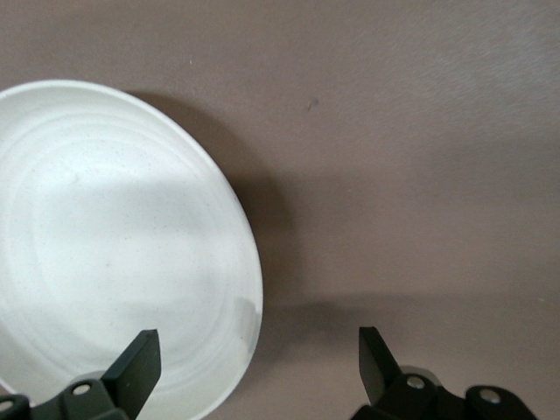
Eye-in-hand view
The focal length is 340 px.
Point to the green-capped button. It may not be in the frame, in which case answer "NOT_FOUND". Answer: NOT_FOUND
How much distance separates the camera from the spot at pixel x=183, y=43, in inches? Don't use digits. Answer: six inches
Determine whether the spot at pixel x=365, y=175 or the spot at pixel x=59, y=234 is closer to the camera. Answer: the spot at pixel x=365, y=175
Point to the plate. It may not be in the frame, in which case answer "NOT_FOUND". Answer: x=113, y=237
